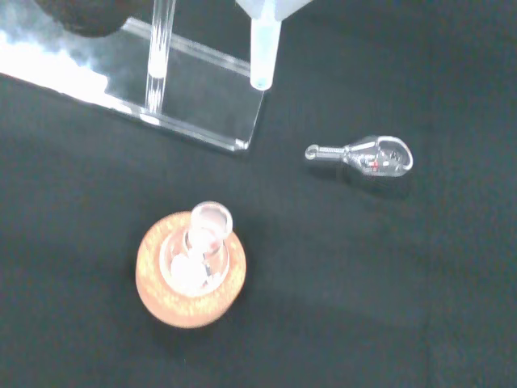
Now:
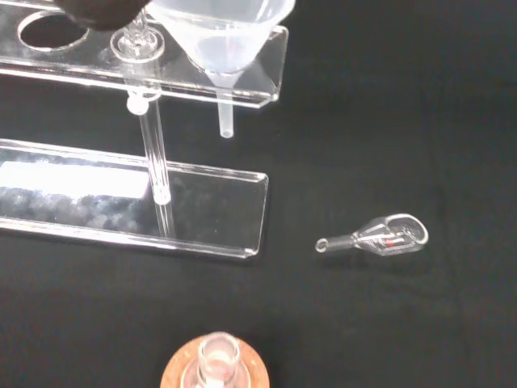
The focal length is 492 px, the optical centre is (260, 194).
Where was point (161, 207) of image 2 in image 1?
[154, 79]
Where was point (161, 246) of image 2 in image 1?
[148, 119]
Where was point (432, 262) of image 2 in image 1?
[410, 190]
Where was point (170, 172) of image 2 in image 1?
[169, 46]
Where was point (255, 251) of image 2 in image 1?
[246, 145]
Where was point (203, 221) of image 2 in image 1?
[196, 103]
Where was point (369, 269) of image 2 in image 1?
[352, 185]
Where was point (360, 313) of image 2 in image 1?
[337, 223]
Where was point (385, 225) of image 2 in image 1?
[376, 144]
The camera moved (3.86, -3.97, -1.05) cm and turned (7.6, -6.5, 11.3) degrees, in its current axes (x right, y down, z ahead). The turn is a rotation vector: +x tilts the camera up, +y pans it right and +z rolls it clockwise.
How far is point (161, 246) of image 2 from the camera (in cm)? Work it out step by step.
Same point in image 1: (148, 119)
Lens distortion: small
Corrected for the turn = (148, 119) rotated by (-7.6, 6.5, -11.3) degrees = (200, 203)
Shift in y = 203 - 246 = -43 px
Pixels from centre = 203 - 194 = 9 px
Depth = (focal length * move down - pixels from centre * move ahead) / shift = (492 * (-3.97) - 9 * (-1.05)) / (-43) = (-1953.24 - (-9.45)) / (-43) = -1943.79 / (-43) = 45.2 cm
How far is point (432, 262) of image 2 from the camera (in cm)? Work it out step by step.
Same point in image 1: (410, 190)
Lens distortion: small
Corrected for the turn = (410, 190) rotated by (-7.6, 6.5, -11.3) degrees = (477, 220)
Shift in x = 477 - 432 = 45 px
Pixels from centre = 477 - 260 = 217 px
Depth = (focal length * move right - pixels from centre * move ahead) / shift = (492 * 3.86 - 217 * (-1.05)) / 45 = (1899.12 - (-227.85)) / 45 = 2126.97 / 45 = 47.3 cm
